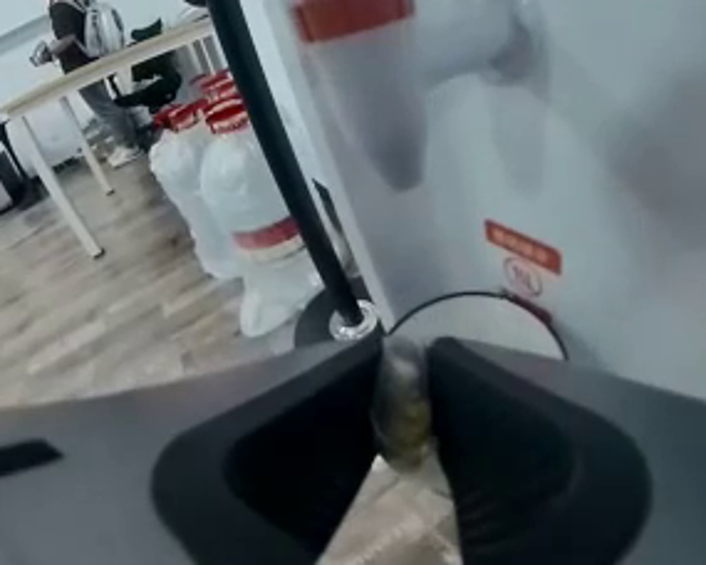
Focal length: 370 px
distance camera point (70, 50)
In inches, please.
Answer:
88.4 in
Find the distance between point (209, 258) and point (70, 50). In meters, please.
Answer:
2.678 m
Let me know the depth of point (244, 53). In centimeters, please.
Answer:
47.0 cm
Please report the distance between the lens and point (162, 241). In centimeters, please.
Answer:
152.4 cm
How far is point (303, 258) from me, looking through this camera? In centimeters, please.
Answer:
97.3 cm
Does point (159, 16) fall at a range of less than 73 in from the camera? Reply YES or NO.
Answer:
NO
